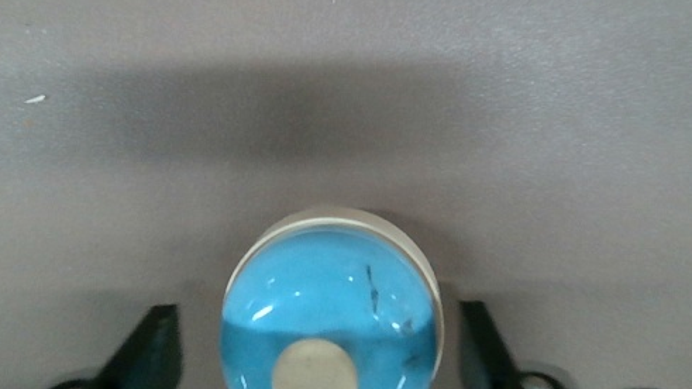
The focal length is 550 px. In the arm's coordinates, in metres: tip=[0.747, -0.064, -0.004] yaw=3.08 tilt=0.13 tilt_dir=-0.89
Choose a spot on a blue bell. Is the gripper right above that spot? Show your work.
Blue bell: pixel (330, 331)
Spot straight below the gripper: (318, 319)
Error right in the picture ~ 0.009 m
Error up in the picture ~ 0.012 m (measured parallel to the ground, though from here the point appears below the landing spot)
Picture right, in the arm's axes = (cos(yaw), sin(yaw)) = (cos(3.08), sin(3.08)) = (-0.998, 0.062)
Picture up, in the arm's axes = (-sin(yaw), cos(yaw)) = (-0.062, -0.998)
Move = error right * picture right + error up * picture up = 0.009 * (-0.998, 0.062) + 0.012 * (-0.062, -0.998) = (-0.010, -0.011) m
Target = tip + move = (0.747, -0.064) + (-0.010, -0.011) = (0.737, -0.075) m
Distance to move = sqrt((-0.010)**2 + (-0.011)**2) = 0.015 m
Lined up (within 0.02 m)? 0.015 < 0.02, so yes
